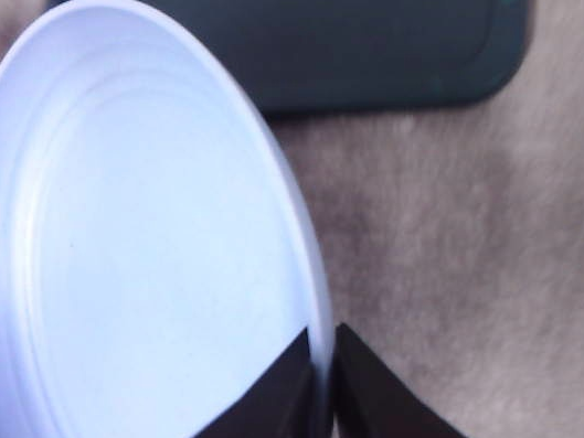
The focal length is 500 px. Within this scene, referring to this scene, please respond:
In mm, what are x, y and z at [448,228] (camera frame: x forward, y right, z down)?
(188, 60, 4)

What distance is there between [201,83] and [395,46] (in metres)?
0.099

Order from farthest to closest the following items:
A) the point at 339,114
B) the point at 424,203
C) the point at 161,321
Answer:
1. the point at 339,114
2. the point at 424,203
3. the point at 161,321

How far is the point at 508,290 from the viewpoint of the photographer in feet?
0.575

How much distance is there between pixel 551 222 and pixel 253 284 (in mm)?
109

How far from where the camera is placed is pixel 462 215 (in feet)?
0.612

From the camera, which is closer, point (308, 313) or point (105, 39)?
point (308, 313)

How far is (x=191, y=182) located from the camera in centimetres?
15.3

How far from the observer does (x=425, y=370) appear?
18.5 centimetres

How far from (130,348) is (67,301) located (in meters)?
0.042

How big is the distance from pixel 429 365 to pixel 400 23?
13.7 centimetres

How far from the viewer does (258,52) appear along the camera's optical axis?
0.237m

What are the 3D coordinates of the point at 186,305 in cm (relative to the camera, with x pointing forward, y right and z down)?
(16.3, -3.4, 2.8)

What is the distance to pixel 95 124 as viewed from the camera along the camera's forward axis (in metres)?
0.184

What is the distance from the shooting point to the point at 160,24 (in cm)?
12.6

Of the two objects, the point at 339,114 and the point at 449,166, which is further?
the point at 339,114

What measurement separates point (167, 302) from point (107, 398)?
0.054m

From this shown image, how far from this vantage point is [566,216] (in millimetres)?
170

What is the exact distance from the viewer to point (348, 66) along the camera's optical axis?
21.3 cm

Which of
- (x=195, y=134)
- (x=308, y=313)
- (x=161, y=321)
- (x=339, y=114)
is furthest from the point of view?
(x=339, y=114)

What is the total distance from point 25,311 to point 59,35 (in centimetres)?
12.0

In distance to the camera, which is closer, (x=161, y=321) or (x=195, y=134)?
(x=195, y=134)

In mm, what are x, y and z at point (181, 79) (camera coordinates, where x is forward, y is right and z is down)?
(145, -31, -40)
